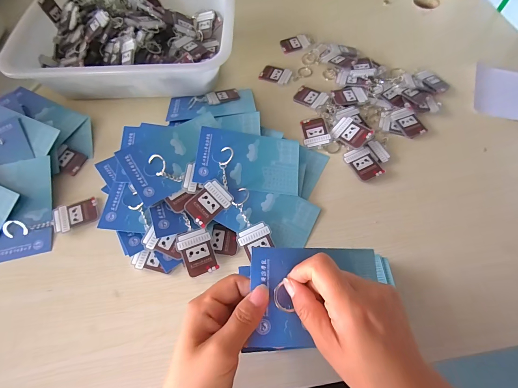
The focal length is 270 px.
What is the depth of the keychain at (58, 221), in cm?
34.9
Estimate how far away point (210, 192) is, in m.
0.33
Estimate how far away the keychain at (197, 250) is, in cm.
31.3
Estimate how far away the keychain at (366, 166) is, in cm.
37.2
